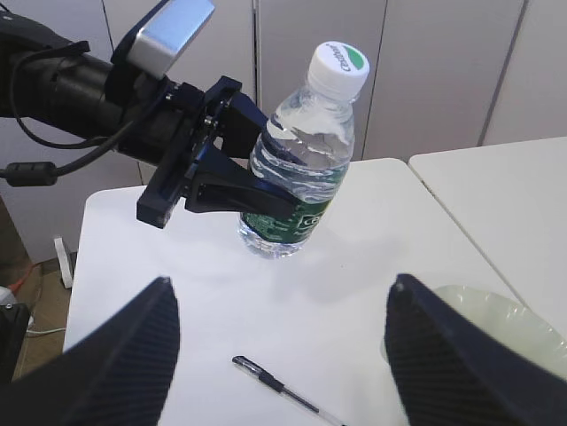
| approach-axis distance from fingertips to the pen at column 284, row 388 | 26.5 centimetres. |
| the pen at column 284, row 388 horizontal offset from tool tip | Right: 0.8 centimetres. |
